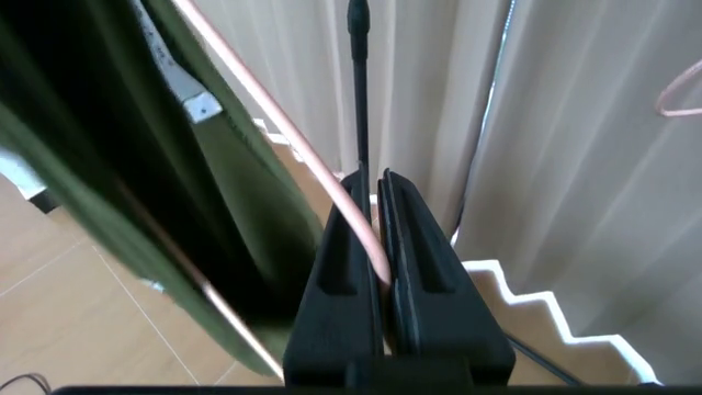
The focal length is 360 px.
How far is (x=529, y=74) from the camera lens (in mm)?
634

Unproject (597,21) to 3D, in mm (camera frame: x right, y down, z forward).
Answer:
(375, -261, 527)

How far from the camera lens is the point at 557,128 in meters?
0.672

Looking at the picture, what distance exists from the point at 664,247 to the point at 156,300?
4.438 ft

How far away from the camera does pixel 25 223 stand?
145.7 centimetres

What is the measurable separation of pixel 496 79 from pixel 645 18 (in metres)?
0.221

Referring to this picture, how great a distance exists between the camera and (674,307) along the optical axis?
2.470 ft

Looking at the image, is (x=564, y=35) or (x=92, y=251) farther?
(x=92, y=251)

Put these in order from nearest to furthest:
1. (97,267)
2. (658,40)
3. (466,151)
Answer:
(658,40)
(466,151)
(97,267)

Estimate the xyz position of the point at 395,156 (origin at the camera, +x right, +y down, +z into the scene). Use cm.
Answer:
(14.2, -11.5, 104.2)

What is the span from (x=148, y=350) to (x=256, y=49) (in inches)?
39.78

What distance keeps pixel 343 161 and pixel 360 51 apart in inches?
29.02

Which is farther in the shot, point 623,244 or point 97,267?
point 97,267

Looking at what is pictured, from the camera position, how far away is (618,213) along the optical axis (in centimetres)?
69.8

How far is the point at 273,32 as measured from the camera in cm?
105.6

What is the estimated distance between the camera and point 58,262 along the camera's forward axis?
1314 millimetres

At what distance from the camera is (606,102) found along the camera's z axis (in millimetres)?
561

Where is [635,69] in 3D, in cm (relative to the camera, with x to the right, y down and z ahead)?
(41.7, -18.2, 50.9)

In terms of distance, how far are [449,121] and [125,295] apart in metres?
1.173

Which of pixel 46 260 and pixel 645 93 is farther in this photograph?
pixel 46 260

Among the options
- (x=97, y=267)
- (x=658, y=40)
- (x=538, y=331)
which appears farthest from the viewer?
(x=97, y=267)

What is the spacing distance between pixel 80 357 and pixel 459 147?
1258 millimetres

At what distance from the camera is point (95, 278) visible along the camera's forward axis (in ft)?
4.115
